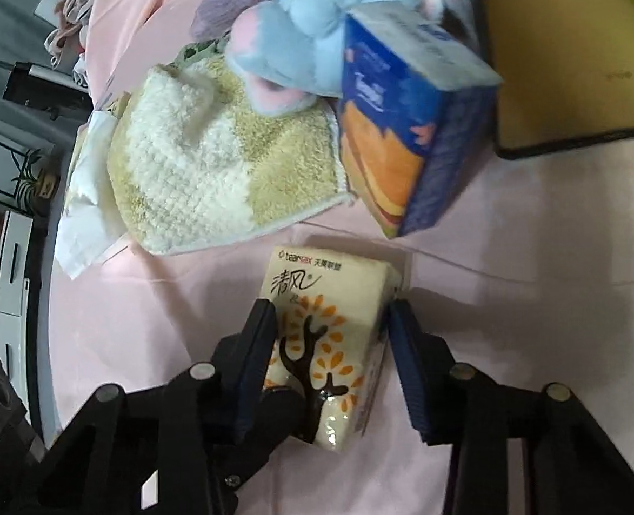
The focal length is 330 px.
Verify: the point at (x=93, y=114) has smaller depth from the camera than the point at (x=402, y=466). no
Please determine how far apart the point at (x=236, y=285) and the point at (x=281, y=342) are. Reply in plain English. Approximately 5.9 cm.
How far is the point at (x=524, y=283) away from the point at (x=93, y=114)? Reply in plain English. 32.8 cm
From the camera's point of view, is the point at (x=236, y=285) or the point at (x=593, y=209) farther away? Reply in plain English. The farther one is the point at (x=236, y=285).
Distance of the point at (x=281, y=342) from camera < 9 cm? no
